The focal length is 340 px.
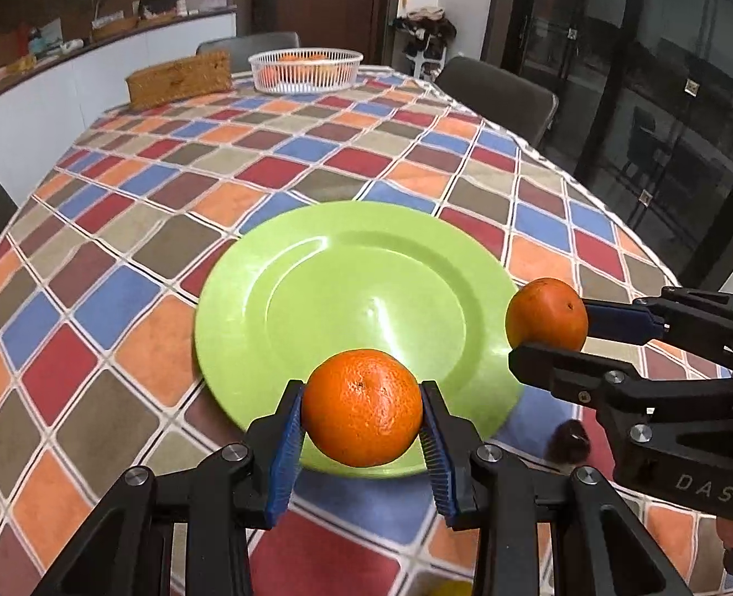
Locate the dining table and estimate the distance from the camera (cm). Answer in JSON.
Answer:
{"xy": [105, 315], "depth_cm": 21.0}

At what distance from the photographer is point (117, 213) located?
0.30 m

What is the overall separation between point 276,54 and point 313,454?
89.1 cm

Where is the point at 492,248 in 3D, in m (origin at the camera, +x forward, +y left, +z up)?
(0.300, -0.117, 0.046)

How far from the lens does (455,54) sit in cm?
163.2

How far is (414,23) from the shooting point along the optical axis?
150.4 centimetres

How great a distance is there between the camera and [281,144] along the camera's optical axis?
0.42 m

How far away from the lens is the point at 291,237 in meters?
0.26

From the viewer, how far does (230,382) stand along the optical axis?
0.17m

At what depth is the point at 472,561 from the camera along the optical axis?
129 mm

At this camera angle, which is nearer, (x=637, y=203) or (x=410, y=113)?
(x=410, y=113)

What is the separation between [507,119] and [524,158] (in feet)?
0.52

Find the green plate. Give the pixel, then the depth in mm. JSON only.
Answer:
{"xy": [343, 281], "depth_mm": 245}

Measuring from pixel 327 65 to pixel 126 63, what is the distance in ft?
4.54

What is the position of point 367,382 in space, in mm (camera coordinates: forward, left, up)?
(95, 0, -24)

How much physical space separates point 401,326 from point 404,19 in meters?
2.17

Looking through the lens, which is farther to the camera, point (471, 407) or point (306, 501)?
point (471, 407)

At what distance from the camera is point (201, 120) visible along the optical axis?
19.42 inches

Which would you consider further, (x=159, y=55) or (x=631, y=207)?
(x=159, y=55)
